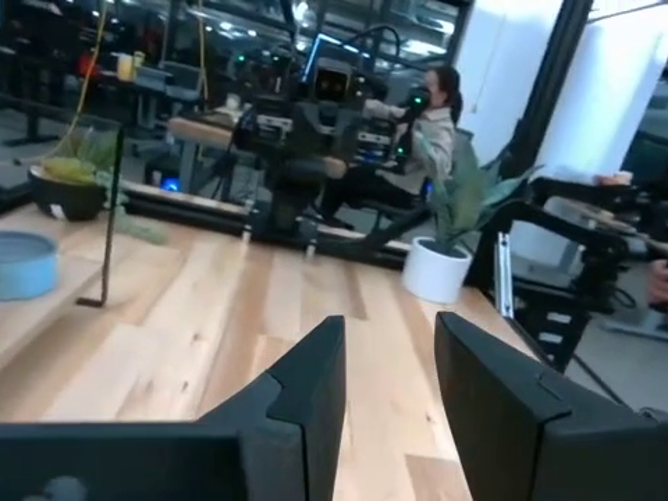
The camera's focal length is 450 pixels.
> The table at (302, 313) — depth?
55.1 cm
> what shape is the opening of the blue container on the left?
it's round.
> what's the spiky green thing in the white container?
a potted plant
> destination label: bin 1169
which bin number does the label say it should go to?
it should go to bin 1169.
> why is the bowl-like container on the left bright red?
it's not red, it's blue
